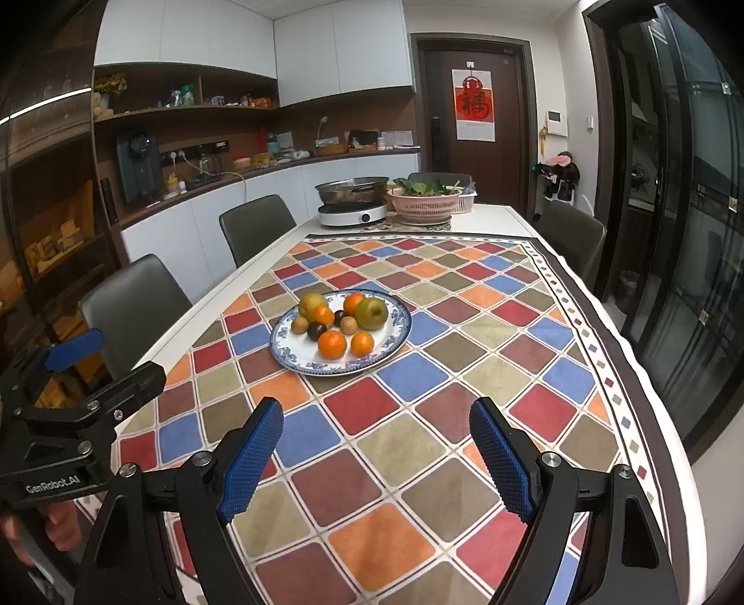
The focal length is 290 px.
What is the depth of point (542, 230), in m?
0.824
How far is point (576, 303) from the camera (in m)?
0.456
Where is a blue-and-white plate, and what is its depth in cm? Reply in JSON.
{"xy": [295, 352], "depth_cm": 40.1}
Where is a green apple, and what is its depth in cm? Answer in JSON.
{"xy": [370, 313], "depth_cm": 41.7}
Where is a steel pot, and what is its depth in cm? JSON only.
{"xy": [365, 190], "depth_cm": 83.2}
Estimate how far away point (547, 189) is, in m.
1.774
